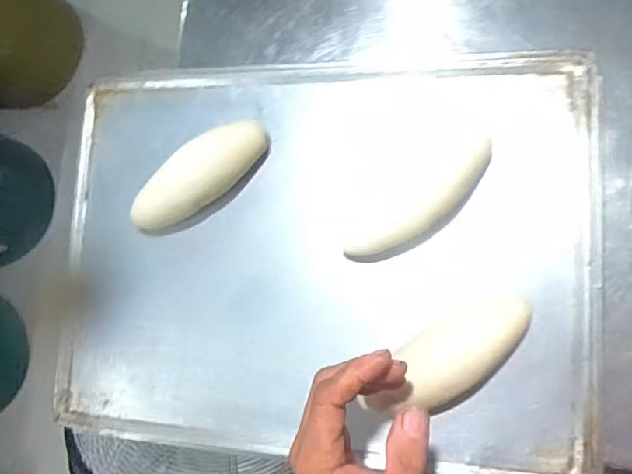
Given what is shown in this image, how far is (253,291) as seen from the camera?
443 mm

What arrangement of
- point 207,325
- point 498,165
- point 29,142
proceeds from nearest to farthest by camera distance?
point 498,165 < point 207,325 < point 29,142

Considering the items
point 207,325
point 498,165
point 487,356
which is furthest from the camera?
point 207,325

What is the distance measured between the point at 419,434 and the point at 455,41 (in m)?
0.329

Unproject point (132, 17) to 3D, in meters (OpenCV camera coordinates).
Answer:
(-0.566, -0.678, 1.534)

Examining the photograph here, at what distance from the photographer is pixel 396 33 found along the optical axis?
44.8 cm

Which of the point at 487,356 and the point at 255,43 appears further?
the point at 255,43

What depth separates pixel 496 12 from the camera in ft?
1.415

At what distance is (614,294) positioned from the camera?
381mm

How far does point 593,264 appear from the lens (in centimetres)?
37.8

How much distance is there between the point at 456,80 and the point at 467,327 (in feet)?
0.660

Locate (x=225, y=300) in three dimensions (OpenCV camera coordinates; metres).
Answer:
(-0.082, 0.057, 0.446)

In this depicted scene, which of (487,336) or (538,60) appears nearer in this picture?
(487,336)

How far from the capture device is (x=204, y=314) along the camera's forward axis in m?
0.447

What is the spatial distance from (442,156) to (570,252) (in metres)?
0.123

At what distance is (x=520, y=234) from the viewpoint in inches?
15.42

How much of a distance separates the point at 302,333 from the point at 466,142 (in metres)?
0.210

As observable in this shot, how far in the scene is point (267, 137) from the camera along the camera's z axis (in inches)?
17.62

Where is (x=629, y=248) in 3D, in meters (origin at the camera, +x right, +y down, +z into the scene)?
(0.242, 0.009, 0.383)

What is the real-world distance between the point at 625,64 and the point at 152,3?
150.0 cm

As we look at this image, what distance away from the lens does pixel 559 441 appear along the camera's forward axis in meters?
0.368

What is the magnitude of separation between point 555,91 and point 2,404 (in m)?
1.606
